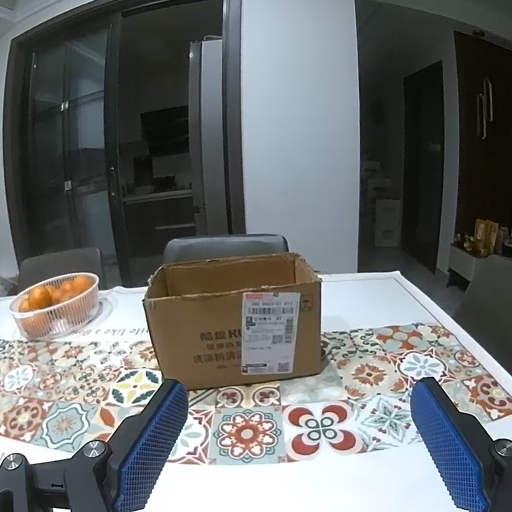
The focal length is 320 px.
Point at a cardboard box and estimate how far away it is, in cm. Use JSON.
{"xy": [219, 317], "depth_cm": 40.1}
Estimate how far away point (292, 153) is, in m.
1.483
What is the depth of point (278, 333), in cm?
42.8
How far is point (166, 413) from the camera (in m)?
0.094
